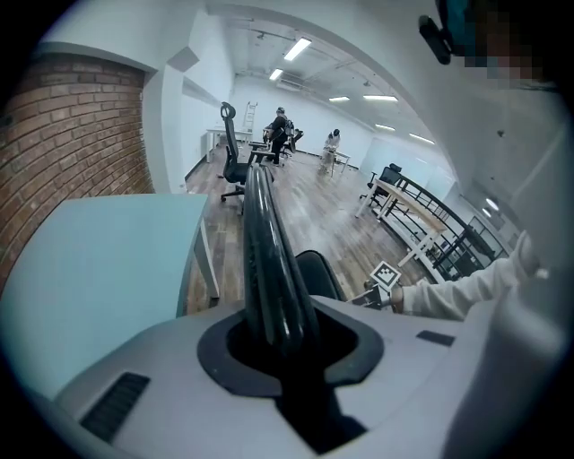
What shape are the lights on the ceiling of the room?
They are long, narrow strips.

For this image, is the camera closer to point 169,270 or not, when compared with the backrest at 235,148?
Yes

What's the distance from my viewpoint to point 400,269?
Approximately 5 feet

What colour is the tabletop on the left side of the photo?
The tabletop is pale blue.

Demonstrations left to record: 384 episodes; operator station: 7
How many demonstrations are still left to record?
384 episodes

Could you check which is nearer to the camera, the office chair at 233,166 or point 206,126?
The office chair at 233,166

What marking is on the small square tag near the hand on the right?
It has a blocky black-and-white pattern, like a printed marker code.

